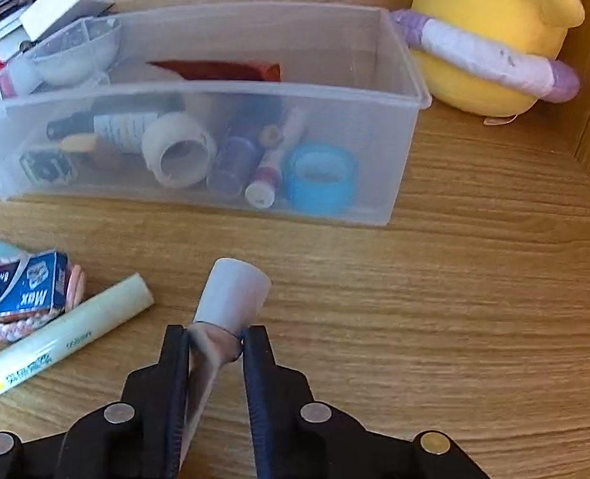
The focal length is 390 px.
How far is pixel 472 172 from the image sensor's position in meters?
0.235

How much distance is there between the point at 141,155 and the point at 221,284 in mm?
99

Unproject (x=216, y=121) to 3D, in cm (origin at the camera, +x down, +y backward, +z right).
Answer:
(-5.2, -16.2, -3.3)

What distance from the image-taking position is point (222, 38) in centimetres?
27.5

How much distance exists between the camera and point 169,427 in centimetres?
7.0

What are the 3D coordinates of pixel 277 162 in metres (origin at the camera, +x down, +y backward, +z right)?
(-0.035, -0.177, -0.007)

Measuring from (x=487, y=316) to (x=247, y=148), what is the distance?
0.441 feet

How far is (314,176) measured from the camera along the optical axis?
18.1 cm

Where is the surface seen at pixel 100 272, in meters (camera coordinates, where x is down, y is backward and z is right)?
(0.016, -0.176, -0.095)

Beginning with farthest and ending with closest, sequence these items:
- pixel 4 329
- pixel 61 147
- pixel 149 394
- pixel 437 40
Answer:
pixel 437 40
pixel 61 147
pixel 4 329
pixel 149 394

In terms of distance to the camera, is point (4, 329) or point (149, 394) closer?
point (149, 394)

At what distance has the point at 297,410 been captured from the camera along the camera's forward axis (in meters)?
0.079

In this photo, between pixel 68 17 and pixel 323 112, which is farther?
pixel 68 17

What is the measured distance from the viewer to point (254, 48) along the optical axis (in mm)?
281

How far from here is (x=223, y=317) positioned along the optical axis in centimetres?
11.6

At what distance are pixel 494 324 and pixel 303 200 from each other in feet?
0.363

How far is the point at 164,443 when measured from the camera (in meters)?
0.066

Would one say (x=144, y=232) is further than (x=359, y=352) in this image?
Yes

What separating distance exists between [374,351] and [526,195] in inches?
6.13

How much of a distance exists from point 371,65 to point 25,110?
0.803ft

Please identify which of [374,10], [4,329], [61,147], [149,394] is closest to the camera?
[149,394]

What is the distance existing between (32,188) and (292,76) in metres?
0.213

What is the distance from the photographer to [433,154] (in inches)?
9.70
